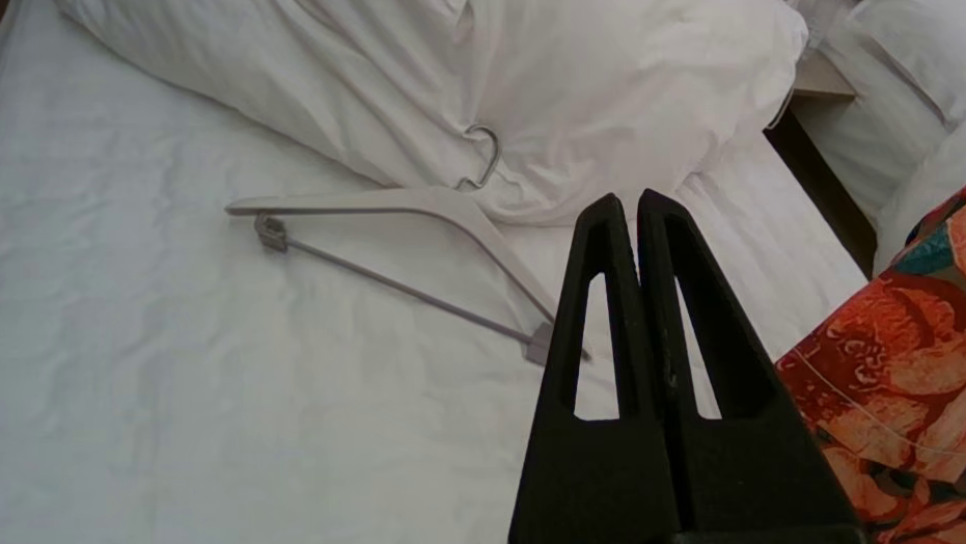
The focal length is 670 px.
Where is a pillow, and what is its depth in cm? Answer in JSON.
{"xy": [375, 30], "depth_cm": 78.5}
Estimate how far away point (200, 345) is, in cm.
64.8
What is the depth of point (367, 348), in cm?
70.7
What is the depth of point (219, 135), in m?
0.834
